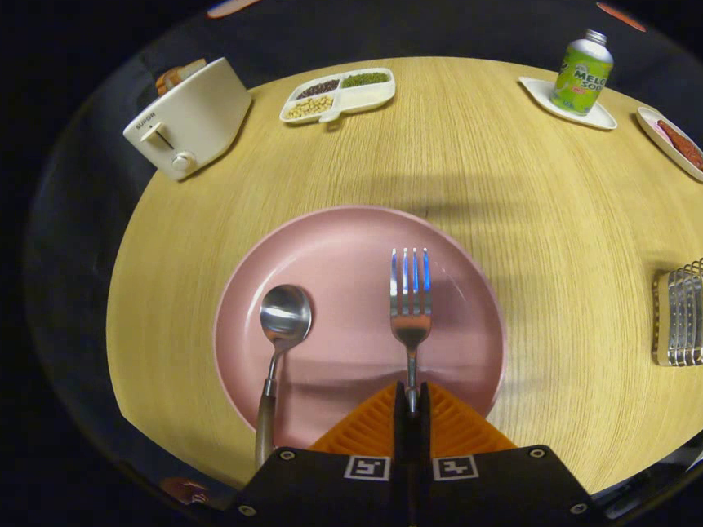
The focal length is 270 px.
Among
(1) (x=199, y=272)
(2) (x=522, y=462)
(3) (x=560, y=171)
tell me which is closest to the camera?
(2) (x=522, y=462)

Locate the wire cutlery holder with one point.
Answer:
[700, 310]

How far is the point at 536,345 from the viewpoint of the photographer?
15.8cm

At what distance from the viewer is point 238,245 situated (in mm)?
268

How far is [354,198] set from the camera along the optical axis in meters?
0.251

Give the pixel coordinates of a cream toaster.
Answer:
[189,122]

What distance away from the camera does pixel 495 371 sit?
0.455 ft

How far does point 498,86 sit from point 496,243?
0.320 metres

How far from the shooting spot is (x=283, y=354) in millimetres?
199

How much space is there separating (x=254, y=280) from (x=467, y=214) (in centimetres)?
19.2

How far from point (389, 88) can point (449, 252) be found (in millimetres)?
305

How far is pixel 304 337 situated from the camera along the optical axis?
7.75 inches

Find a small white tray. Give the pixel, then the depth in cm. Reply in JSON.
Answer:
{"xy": [602, 120], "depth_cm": 19.9}

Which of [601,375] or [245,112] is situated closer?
[601,375]

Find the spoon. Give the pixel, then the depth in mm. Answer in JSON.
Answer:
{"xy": [282, 321], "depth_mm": 200}

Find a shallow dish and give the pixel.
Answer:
[676,144]

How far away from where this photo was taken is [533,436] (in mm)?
130

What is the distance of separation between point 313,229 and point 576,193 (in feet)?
0.838

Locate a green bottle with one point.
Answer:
(581,73)

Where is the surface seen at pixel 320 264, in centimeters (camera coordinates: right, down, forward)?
(-2.6, 0.1, 21.7)

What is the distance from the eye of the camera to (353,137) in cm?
29.2

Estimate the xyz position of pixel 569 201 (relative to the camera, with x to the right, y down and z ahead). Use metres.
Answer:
(0.202, -0.074, 0.187)

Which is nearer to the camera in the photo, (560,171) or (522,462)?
(522,462)
